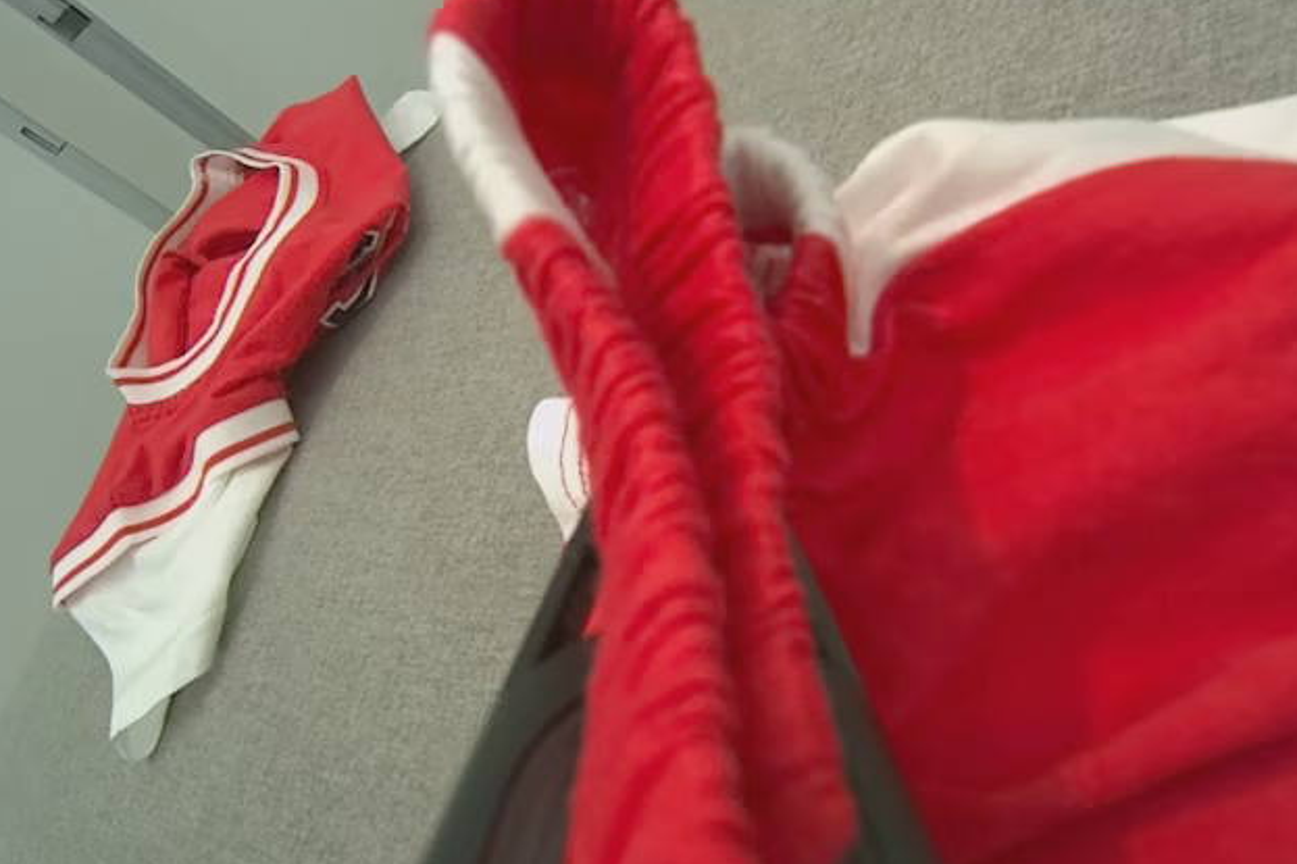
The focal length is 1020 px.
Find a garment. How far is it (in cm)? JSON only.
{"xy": [269, 255], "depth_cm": 38.2}
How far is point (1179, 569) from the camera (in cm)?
11.6
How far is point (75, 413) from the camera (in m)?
0.804
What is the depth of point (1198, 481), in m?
0.115
